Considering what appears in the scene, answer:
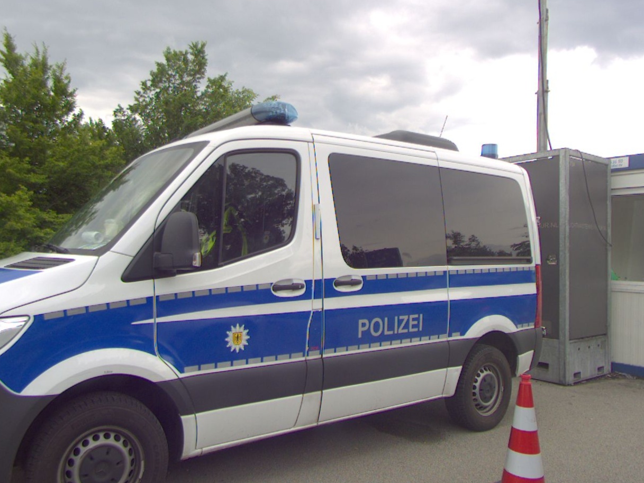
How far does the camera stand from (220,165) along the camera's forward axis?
453cm

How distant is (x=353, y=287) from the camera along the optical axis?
12.0 ft

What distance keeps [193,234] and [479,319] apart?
2.59 m

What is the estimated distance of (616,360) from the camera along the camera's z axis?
720 cm

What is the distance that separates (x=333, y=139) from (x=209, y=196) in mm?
1715

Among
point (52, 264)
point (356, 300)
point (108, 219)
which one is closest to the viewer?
point (52, 264)

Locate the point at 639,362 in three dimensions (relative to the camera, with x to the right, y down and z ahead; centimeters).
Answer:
(399, 148, 697)

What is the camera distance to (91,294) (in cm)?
256

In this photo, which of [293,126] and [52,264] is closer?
[52,264]

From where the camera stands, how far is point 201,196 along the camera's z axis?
4.73m

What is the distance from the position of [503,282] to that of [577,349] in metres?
2.63

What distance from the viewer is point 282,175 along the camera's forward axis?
11.6 feet

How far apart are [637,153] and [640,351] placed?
243cm

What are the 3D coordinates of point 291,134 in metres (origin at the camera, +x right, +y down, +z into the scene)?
(-0.21, -0.68, 3.45)

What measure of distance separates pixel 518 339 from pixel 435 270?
1296 mm

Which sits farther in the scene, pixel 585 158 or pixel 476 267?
pixel 585 158

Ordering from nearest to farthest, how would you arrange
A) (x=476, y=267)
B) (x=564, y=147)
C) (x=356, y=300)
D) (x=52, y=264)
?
(x=52, y=264) → (x=356, y=300) → (x=476, y=267) → (x=564, y=147)

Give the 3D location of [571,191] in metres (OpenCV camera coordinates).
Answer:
(2.91, -0.57, 6.44)

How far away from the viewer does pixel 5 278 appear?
2.46m

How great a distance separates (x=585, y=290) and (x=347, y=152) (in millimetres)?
4696

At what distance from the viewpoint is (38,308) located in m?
2.40

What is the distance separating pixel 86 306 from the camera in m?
2.47

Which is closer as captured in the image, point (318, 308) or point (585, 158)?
point (318, 308)
